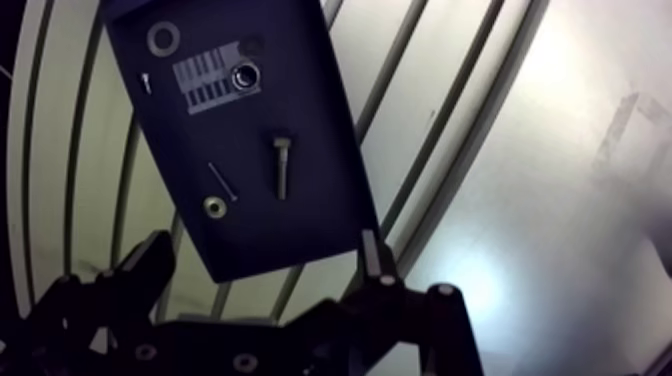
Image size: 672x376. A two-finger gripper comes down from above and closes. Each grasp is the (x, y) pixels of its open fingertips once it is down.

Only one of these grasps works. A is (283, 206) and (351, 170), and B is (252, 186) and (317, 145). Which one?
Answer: B

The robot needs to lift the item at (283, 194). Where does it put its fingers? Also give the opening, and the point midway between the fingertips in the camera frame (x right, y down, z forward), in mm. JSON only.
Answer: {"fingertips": [[260, 165], [305, 167]], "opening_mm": 30, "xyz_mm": [-33, -21, 255]}

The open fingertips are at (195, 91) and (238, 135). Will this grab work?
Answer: No

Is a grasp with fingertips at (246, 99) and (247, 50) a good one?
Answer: Yes

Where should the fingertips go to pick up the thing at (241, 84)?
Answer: [[226, 50], [265, 100]]

